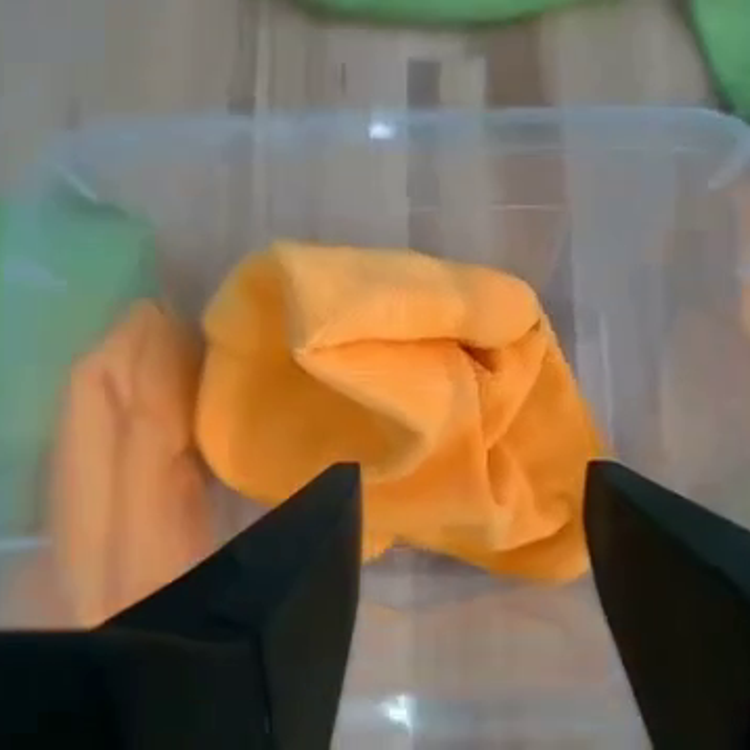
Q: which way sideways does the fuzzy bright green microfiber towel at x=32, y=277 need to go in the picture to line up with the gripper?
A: Right.
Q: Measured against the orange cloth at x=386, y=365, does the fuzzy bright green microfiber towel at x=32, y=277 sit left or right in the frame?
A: Left.
